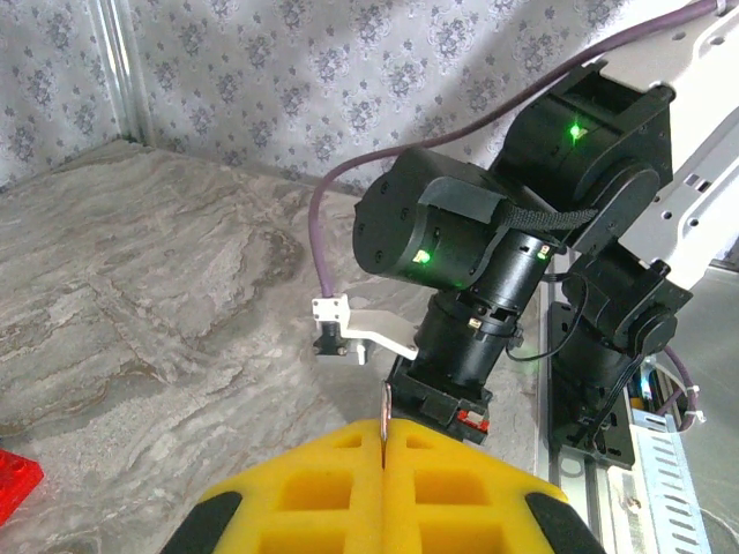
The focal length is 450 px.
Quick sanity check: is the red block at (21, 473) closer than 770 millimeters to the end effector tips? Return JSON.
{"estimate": true}

